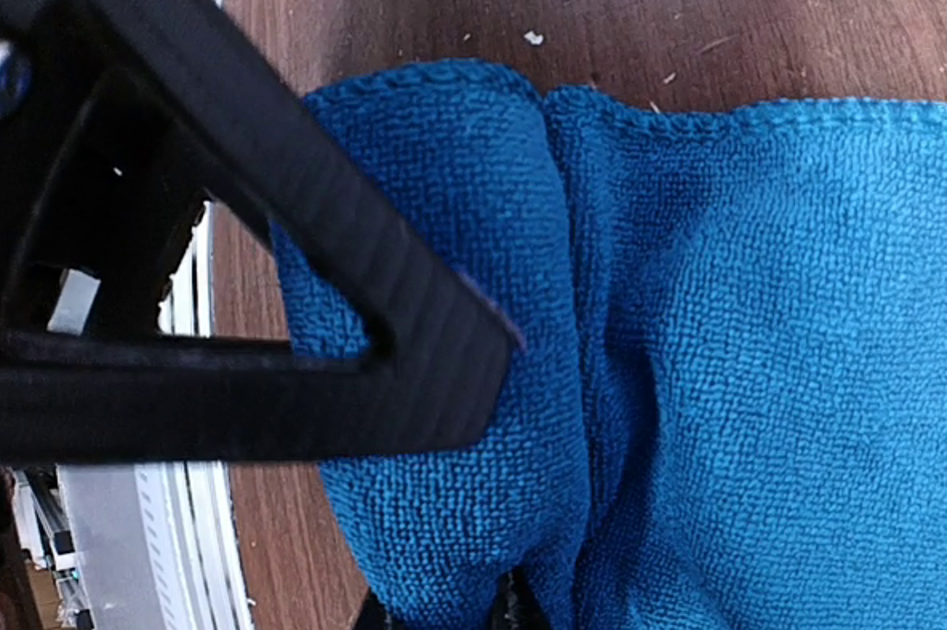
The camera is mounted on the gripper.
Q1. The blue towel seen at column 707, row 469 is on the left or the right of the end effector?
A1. right

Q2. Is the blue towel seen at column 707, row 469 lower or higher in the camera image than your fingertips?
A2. higher

